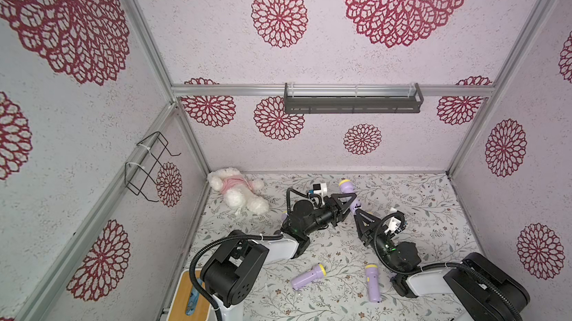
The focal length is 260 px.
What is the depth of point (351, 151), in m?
1.199
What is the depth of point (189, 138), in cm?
108.0
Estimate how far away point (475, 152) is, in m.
1.116
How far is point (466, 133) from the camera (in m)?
1.109
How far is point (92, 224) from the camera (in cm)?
60.5
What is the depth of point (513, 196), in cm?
89.8
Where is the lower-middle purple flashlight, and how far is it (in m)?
(371, 270), 0.889 m
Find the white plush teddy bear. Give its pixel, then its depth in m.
(238, 192), 0.932 m
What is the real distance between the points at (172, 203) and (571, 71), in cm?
132.6
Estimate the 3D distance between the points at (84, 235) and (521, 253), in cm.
125.3
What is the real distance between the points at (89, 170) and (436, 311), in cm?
105.9
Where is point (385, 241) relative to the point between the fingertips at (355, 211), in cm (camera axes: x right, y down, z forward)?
7.6, 8.2, -6.0
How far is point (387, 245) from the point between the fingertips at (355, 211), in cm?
14.1
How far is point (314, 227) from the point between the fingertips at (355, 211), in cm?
14.1
